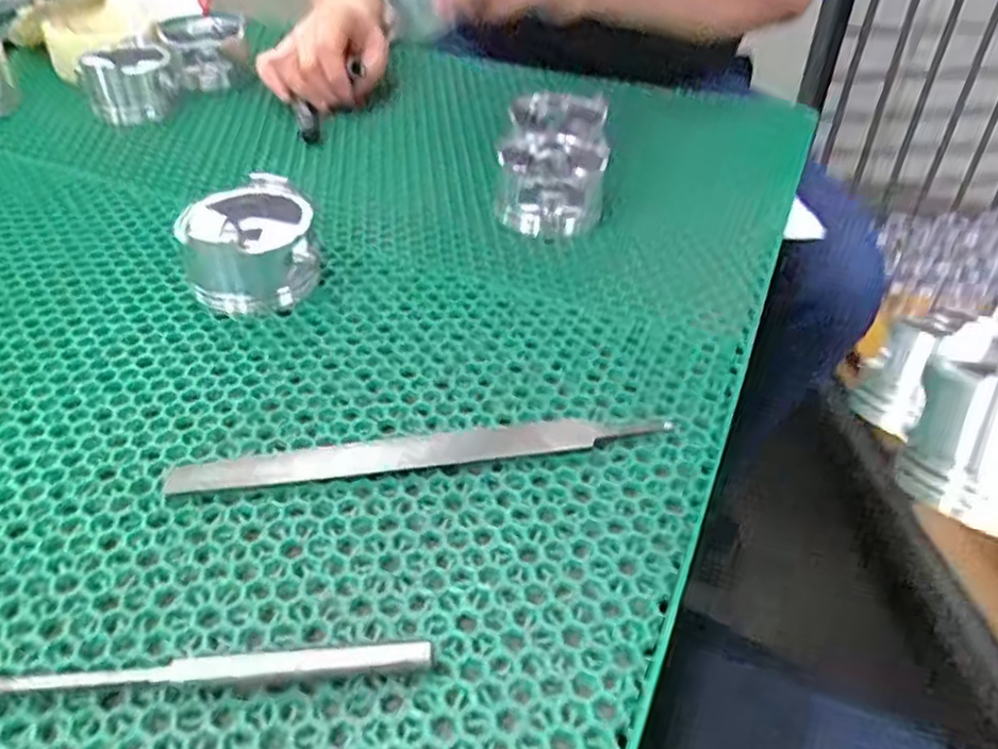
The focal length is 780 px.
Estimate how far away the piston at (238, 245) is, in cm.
47.8
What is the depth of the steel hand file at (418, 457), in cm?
38.1
